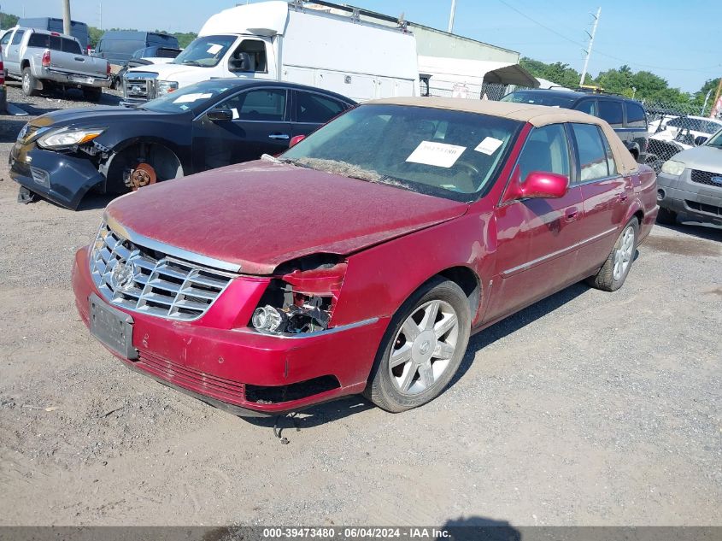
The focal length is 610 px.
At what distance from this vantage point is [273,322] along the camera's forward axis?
8.80 ft

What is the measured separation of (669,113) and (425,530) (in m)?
17.5

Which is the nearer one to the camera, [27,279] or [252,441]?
[252,441]

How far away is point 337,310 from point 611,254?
3700 mm

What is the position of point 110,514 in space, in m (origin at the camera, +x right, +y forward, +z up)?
(-1.04, 2.53, -1.01)

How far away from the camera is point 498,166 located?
3.84 m

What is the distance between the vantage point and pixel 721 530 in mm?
2811

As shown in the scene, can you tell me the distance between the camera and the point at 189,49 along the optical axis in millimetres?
12680

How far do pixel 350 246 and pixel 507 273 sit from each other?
1.38 metres

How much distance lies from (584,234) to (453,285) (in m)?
1.84

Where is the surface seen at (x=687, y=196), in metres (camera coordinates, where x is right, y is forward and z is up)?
(4.71, 8.78, 1.07)

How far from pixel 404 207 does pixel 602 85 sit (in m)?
68.5

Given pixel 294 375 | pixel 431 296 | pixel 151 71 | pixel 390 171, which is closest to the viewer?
pixel 294 375

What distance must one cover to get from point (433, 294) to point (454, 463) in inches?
34.3

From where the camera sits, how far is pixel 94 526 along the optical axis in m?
2.45

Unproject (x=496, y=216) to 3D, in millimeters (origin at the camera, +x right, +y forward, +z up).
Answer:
(818, 3664, 324)

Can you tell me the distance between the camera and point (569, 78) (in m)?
74.1

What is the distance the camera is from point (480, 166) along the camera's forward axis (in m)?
3.86

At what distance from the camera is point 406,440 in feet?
10.5

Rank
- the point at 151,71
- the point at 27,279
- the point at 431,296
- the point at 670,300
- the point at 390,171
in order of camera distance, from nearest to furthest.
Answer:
the point at 431,296
the point at 390,171
the point at 27,279
the point at 670,300
the point at 151,71

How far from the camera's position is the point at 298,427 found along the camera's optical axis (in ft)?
10.6

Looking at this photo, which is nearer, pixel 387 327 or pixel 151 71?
pixel 387 327

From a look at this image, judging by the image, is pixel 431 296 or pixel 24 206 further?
pixel 24 206
